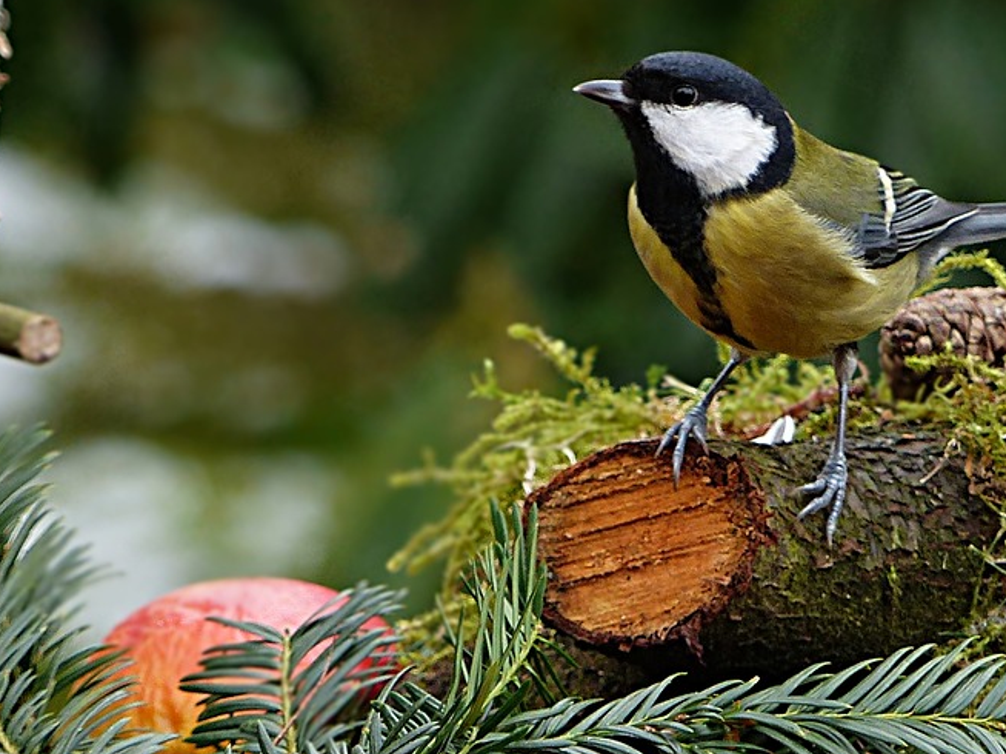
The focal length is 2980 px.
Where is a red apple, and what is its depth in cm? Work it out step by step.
Position in the image: (191, 637)
Endpoints: (120, 716), (313, 582)
Size in the image = √((313 − 120)² + (716 − 582)²) = 235 px
Real size ≈ 6.0 cm
Distance from the camera = focal length × real size / size in the image = 2980 × 6.0 / 235 = 76.1 cm
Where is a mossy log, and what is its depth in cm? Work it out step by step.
Position in the image: (766, 556)
Endpoints: (545, 556), (989, 545)
Size in the image = √((989 − 545)² + (556 − 545)²) = 444 px
Real size ≈ 10.4 cm
Distance from the camera = focal length × real size / size in the image = 2980 × 10.4 / 444 = 69.8 cm
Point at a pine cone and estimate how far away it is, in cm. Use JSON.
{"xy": [979, 331], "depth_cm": 75.9}
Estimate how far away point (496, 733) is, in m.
0.606
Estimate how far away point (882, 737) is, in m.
0.603
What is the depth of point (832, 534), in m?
0.693
